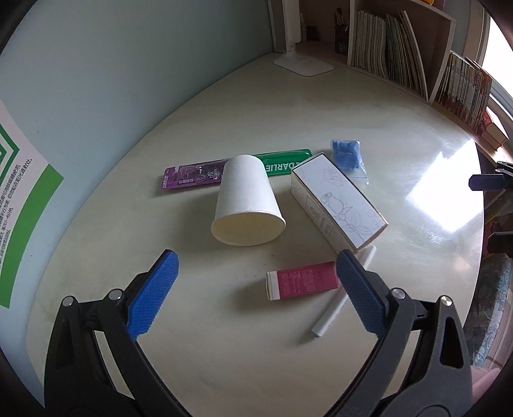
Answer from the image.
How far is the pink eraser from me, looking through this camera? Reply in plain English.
0.172 meters.
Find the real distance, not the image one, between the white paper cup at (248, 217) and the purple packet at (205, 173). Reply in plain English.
Roughly 0.129 meters.
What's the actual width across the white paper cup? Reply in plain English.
It measures about 0.062 meters.
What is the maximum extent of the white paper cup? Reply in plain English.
It's 0.098 meters long.
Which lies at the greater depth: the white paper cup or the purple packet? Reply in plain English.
The purple packet lies farther out.
